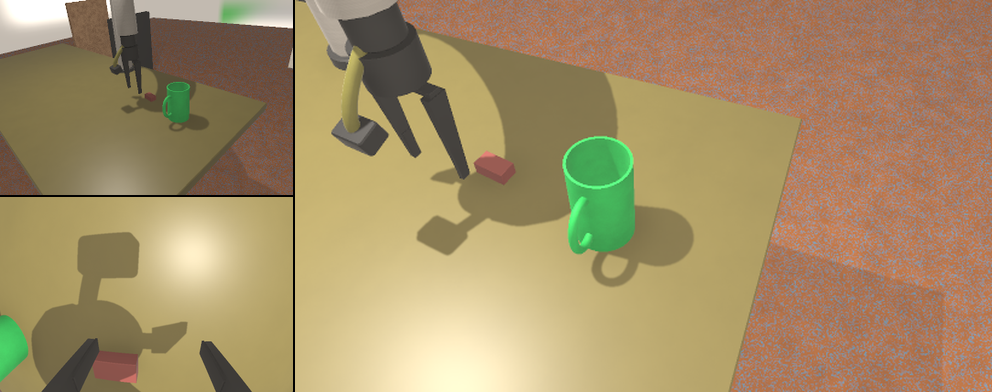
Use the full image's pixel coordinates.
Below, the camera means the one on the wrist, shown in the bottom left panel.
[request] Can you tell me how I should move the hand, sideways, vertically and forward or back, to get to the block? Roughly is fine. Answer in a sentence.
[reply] I can touch the block with my fingertips by moving 3 centimeters left, 4 centimeters down and 2 centimeters forward.
